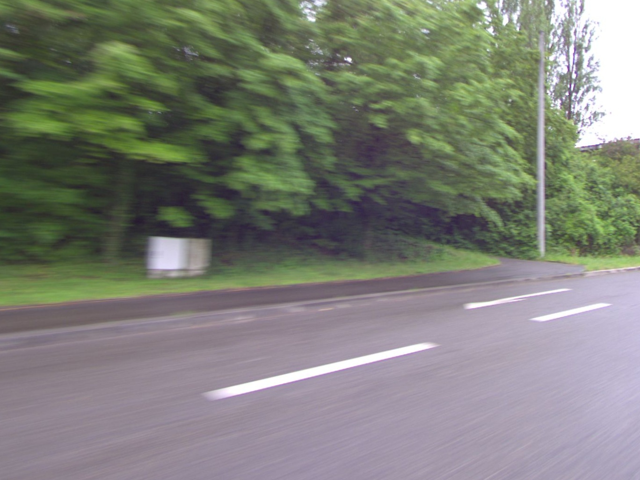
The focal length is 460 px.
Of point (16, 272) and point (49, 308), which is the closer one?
point (49, 308)

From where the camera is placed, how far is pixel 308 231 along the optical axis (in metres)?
16.7

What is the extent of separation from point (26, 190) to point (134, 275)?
2948mm

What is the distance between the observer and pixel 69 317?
738cm

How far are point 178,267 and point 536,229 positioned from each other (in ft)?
58.4

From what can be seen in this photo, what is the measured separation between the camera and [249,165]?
10.1m

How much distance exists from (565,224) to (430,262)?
35.8 feet

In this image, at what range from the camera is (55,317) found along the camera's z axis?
749 centimetres

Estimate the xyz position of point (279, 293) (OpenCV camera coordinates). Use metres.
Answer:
(-0.84, 1.10, 10.06)

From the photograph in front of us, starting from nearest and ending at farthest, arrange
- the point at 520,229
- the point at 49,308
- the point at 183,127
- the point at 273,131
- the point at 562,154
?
1. the point at 49,308
2. the point at 273,131
3. the point at 183,127
4. the point at 520,229
5. the point at 562,154

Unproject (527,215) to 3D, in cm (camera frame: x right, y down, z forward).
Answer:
(1102, -126, 2394)

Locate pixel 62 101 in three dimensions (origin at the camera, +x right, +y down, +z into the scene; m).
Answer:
(-4.68, -2.45, 8.81)

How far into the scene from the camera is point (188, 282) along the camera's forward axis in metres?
11.2

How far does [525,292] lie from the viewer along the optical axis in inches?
447

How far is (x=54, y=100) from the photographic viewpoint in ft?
30.4

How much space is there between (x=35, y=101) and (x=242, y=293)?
17.2ft

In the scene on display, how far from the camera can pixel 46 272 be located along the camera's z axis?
10.9 meters

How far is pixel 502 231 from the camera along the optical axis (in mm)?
24592

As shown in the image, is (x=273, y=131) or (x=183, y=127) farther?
(x=183, y=127)

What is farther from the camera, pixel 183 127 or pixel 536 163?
pixel 536 163

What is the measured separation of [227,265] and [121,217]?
11.3ft

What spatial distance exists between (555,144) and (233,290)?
2288 centimetres

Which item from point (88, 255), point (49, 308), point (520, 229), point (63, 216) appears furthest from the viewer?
point (520, 229)
